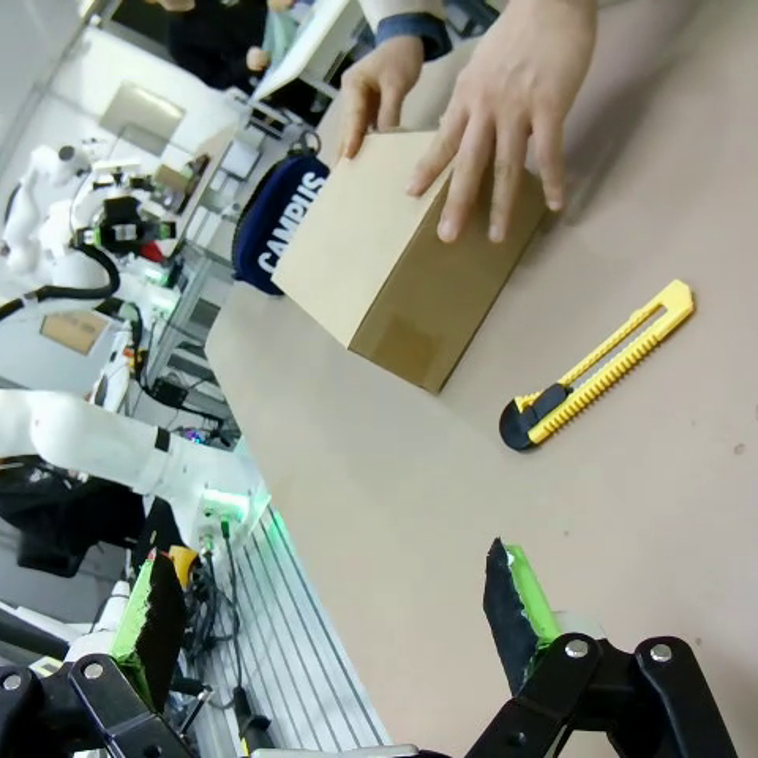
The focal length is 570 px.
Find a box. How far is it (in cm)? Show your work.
Pixel: (405, 299)
Edges: (347, 348), (448, 173)
Size in the image = sqrt((448 - 347)^2 + (348 - 173)^2) = 202 px
True size ≈ 14.4 cm
Depth = focal length * true size / size in the image = 570 * 14.4 / 202 = 40.6 cm
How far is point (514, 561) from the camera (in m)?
0.124
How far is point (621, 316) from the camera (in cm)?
30.9
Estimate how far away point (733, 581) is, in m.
0.197
